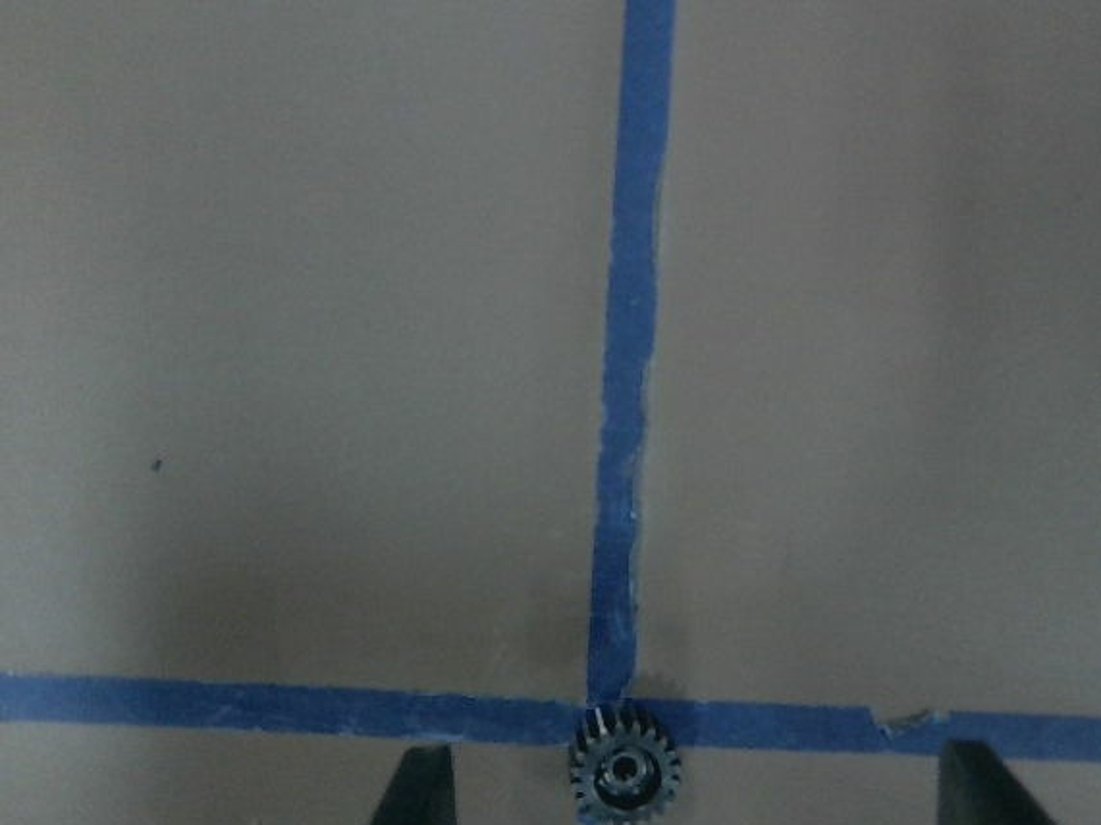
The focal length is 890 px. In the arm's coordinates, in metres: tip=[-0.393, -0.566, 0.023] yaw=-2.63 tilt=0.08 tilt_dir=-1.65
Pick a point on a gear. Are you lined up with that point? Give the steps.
Gear: pixel (623, 756)
Going straight down, the gripper lands at: (677, 720)
Offset right in the picture ≈ -0.011 m
Offset up in the picture ≈ -0.006 m
Picture right, in the arm's axes = (cos(yaw), sin(yaw)) = (cos(-2.63), sin(-2.63)) = (-0.872, -0.490)
Picture up, in the arm's axes = (-sin(yaw), cos(yaw)) = (0.490, -0.872)
Move = offset right × picture right + offset up × picture up = -0.011 × (-0.872, -0.490) + (-0.006) × (0.490, -0.872) = (0.007, 0.011) m
Target = tip + move = (-0.393, -0.566) + (0.007, 0.011) = (-0.386, -0.555) m
Distance to move = √(0.007² + 0.011²) = 0.013 m
Lined up (within 0.02 m)? 0.013 < 0.02, so yes
